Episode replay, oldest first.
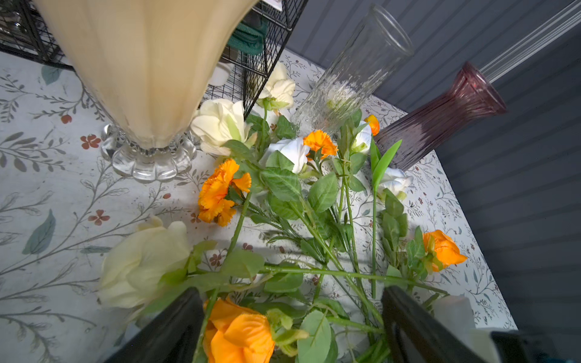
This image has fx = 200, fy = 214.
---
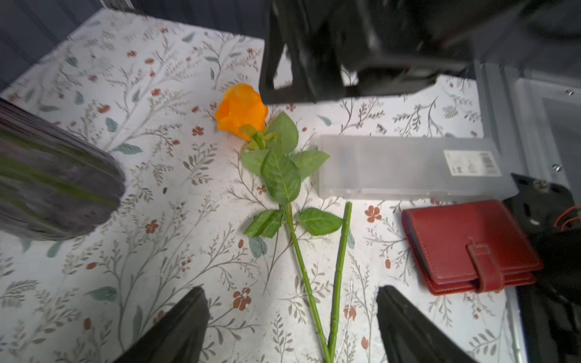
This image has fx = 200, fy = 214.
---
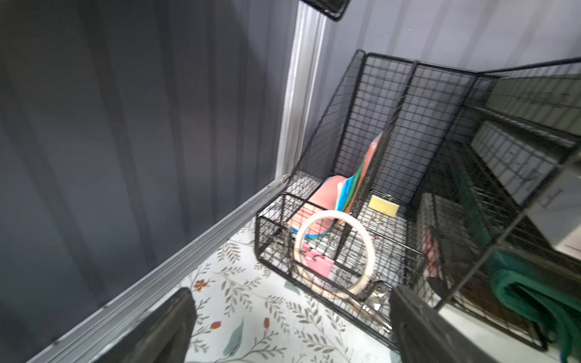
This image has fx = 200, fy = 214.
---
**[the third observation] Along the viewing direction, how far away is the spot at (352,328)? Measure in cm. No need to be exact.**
22 cm

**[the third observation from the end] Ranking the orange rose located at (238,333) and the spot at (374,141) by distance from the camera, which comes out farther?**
The spot at (374,141)

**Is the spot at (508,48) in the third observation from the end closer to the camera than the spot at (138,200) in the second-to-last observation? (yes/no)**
No

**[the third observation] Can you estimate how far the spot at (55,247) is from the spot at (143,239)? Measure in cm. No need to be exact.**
8 cm

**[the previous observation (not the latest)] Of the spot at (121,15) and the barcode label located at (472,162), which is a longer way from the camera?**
The spot at (121,15)

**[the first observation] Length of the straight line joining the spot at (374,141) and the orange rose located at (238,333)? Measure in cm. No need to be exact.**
42 cm

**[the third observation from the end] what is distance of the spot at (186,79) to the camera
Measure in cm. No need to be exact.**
13 cm

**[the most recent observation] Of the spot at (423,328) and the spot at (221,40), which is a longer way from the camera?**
The spot at (221,40)

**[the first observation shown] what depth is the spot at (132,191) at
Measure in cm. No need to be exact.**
21 cm

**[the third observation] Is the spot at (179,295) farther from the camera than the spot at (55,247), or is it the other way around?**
The spot at (55,247)

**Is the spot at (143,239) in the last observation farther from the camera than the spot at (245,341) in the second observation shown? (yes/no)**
Yes

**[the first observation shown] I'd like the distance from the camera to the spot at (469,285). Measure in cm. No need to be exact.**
44 cm

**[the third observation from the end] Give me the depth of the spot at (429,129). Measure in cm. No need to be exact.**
37 cm

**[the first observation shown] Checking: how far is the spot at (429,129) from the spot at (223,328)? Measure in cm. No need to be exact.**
42 cm

